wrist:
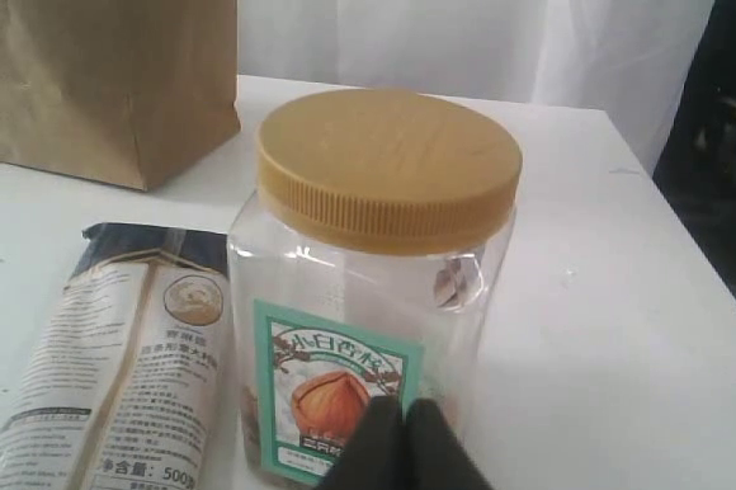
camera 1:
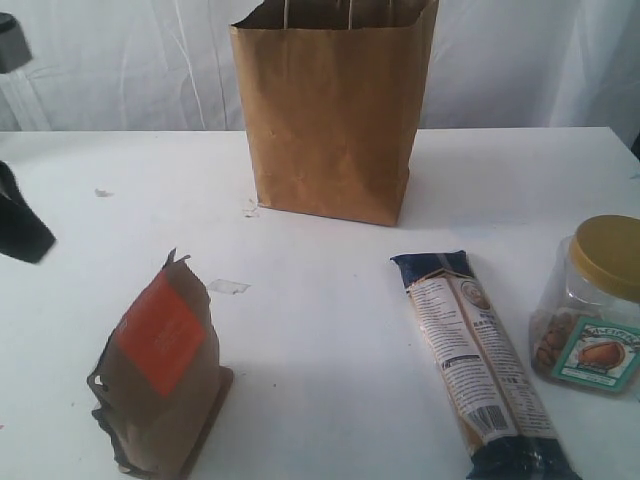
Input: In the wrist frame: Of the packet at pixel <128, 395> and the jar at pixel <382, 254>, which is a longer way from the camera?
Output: That would be the packet.
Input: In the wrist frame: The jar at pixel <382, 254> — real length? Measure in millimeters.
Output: It's about 164mm long.
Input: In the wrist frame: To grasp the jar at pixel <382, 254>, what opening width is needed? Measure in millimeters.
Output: roughly 90mm
